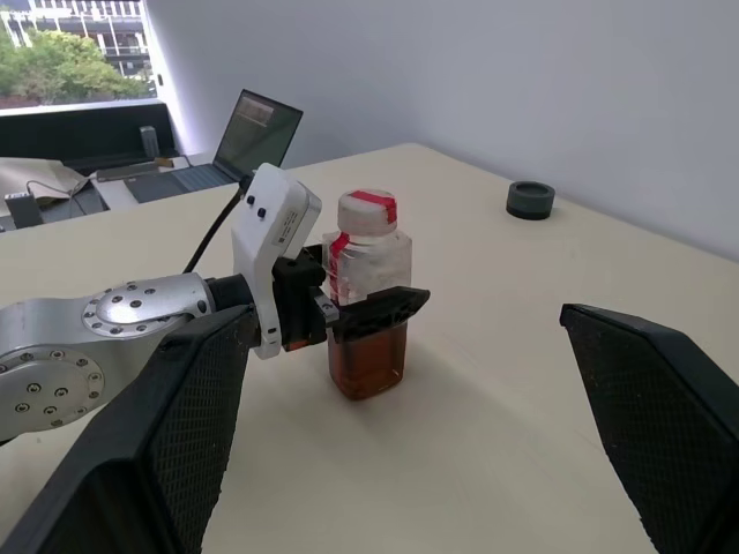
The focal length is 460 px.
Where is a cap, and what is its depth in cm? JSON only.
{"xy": [367, 212], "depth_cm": 28.3}
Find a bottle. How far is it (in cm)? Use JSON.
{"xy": [367, 254], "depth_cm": 28.9}
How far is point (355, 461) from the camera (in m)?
0.310
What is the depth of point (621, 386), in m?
0.081
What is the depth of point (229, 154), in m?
1.168
